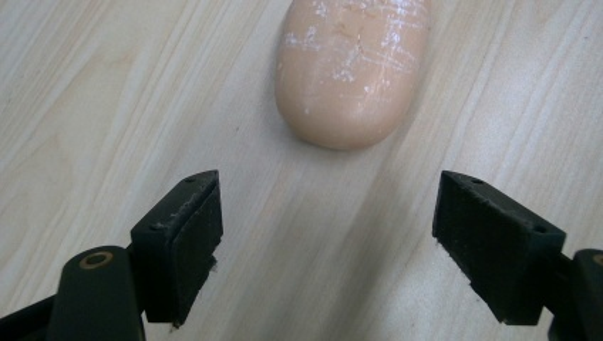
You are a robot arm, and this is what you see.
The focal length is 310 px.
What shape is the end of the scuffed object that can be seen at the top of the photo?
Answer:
It is smoothly rounded.
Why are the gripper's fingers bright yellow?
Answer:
They aren't yellow; they're black.
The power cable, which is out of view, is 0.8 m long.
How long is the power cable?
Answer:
0.8 m
closest to cam between the surface at (551,253) and the surface at (516,17)?
Answer:
the surface at (551,253)
Can you tell me which is farther away, the soap bar located at (351,67) or the surface at (542,46)?
Answer:
the surface at (542,46)
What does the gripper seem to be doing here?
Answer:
It seems to be approaching the object on the surface with its jaws open, perhaps to pick it up.
